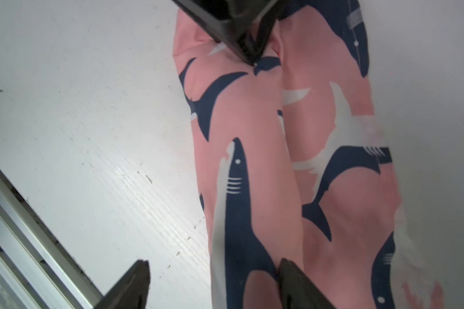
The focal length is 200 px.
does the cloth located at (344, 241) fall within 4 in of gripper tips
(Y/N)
N
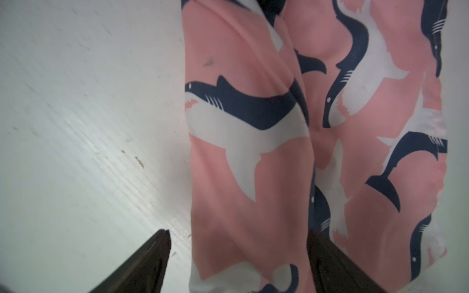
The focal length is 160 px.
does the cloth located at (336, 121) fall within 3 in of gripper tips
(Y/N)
N
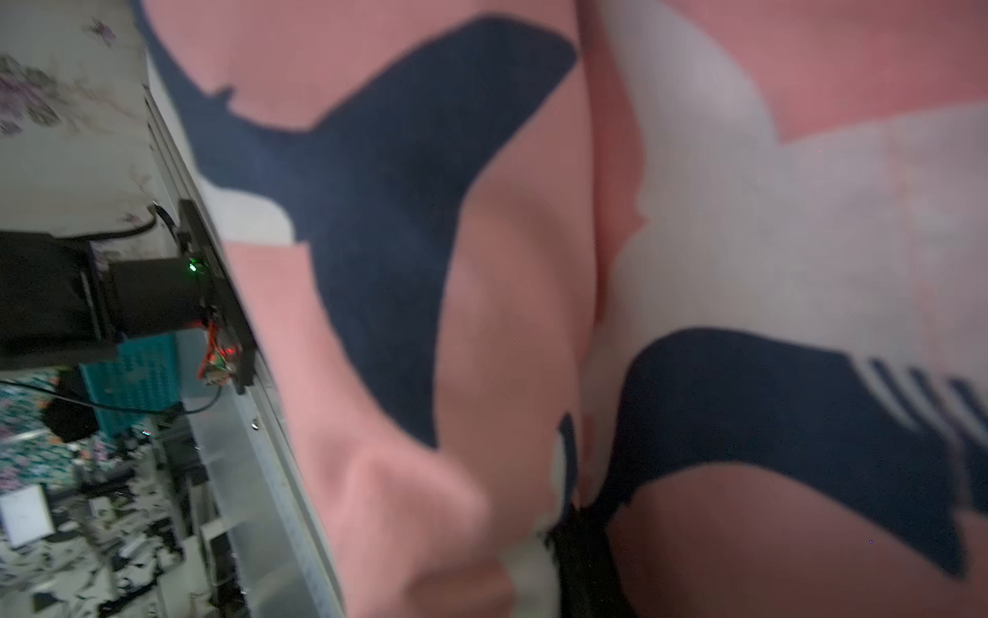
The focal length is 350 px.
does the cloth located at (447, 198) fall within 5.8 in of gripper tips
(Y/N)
Y
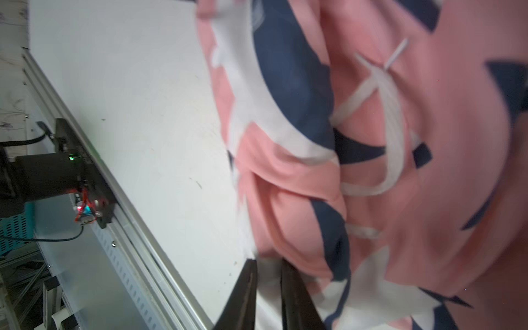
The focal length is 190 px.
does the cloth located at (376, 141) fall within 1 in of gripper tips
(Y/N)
N
